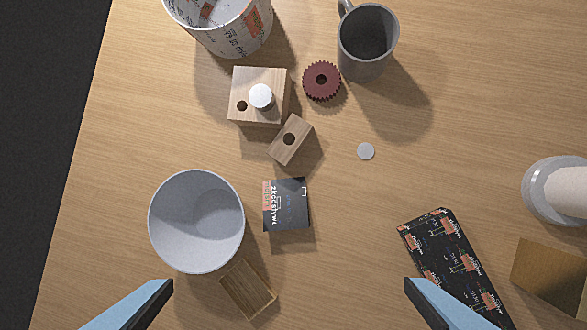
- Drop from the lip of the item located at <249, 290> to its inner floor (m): 0.014 m
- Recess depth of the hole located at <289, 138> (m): 0.016 m
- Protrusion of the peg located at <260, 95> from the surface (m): 0.022 m
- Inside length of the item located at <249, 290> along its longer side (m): 0.072 m
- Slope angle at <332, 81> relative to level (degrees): 0 degrees
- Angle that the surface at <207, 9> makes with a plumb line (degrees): 89 degrees
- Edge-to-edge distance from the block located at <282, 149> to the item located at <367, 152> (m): 0.068 m
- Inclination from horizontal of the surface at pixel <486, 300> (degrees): 0 degrees
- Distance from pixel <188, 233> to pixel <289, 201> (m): 0.160 m
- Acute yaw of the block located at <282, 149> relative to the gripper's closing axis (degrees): 55 degrees
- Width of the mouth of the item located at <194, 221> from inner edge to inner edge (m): 0.132 m
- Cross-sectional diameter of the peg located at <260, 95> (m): 0.032 m
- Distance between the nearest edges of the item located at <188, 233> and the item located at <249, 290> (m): 0.028 m
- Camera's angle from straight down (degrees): 9 degrees
